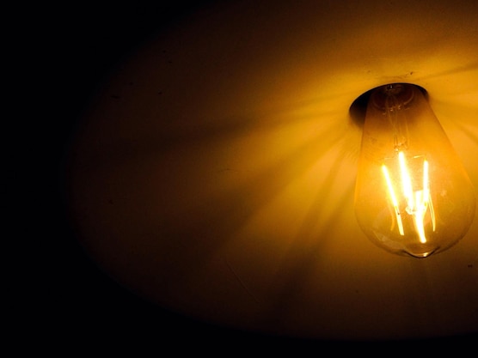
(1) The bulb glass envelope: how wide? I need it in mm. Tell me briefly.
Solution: Roughly 60 mm.
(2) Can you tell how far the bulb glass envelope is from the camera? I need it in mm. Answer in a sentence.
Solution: I'd say 425 mm.
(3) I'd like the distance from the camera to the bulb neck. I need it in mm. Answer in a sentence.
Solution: The depth is 437 mm.
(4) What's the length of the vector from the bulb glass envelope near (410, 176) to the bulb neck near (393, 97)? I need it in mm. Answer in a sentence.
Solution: My estimate is 47 mm.
